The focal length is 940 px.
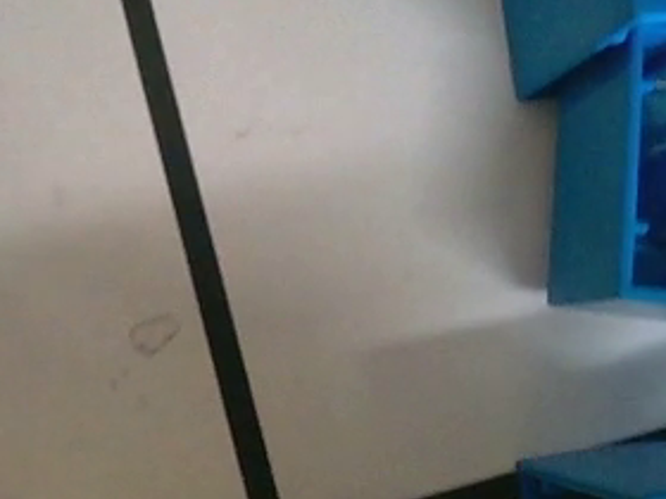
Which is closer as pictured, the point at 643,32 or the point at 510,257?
the point at 643,32

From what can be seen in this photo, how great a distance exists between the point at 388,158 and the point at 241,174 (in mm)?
20

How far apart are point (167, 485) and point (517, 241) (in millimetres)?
55

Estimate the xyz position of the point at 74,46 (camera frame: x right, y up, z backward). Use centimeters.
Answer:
(-3.4, 2.7, -11.9)

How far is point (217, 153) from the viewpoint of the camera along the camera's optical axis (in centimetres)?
12.1

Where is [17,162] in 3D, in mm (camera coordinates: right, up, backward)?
(-40, 11, -116)

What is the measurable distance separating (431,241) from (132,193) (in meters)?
0.039

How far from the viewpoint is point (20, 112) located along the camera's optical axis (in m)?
0.117

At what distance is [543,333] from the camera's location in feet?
0.417

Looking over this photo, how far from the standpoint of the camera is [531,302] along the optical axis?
5.01 inches

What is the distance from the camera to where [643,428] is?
0.128 metres

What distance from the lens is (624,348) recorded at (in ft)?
0.423

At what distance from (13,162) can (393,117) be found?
1.97 inches

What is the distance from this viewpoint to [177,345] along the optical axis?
0.118m

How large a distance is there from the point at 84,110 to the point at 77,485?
47 millimetres

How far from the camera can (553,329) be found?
0.418 feet

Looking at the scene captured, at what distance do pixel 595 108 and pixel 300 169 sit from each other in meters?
0.037

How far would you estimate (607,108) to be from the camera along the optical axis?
0.368ft

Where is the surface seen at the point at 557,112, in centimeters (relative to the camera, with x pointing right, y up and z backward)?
(3.0, 1.8, -13.0)
